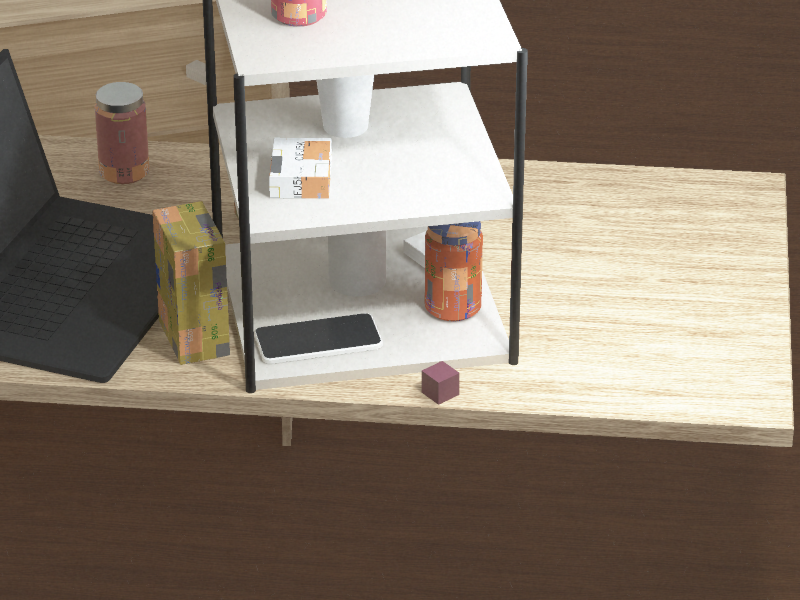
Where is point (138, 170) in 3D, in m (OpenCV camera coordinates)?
(-0.347, -0.172, 3.602)

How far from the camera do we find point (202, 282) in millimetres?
3210

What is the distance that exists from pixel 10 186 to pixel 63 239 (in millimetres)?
95

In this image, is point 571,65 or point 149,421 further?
point 571,65

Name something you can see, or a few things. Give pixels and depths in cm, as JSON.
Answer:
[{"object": "phone", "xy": [317, 338], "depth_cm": 327.3}, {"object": "jar", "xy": [453, 270], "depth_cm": 326.9}]

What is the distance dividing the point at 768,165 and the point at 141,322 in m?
2.314

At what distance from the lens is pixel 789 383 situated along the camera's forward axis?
3.233 m

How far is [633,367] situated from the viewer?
3260 mm

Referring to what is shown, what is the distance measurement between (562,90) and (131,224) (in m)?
2.240

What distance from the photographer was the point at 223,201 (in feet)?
11.729

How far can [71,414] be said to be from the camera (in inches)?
183.98

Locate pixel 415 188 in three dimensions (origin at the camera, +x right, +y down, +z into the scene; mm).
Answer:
(18, -131, 3181)

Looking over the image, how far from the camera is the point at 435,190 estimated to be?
3.178 m

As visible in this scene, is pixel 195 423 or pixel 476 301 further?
pixel 195 423

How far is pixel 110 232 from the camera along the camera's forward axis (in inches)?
137.32

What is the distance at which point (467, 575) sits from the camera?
14.152 ft

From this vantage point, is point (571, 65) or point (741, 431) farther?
point (571, 65)

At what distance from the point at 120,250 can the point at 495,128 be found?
2123mm
